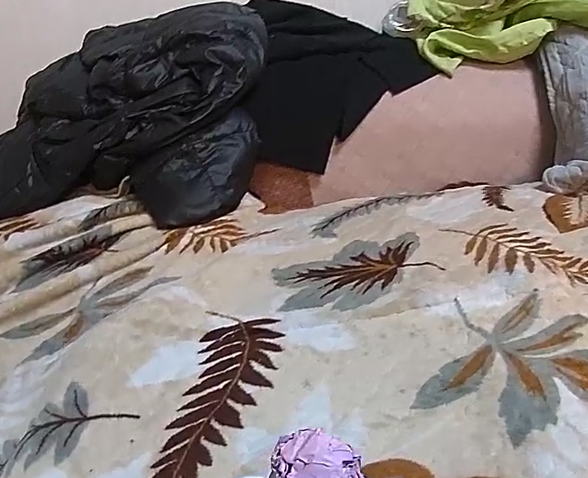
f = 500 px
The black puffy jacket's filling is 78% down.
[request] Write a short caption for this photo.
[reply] Clothes piled along a patterned blanket
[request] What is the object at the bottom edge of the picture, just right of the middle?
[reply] Something crumpled, shiny and pinkish-purple
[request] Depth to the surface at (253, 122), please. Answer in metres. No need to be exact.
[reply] About 0.68 meters.
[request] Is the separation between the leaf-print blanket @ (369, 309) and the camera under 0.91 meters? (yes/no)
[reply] Yes.
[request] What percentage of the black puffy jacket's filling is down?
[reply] The jacket's filling is 78% down.
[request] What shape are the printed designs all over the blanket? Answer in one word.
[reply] Leaves
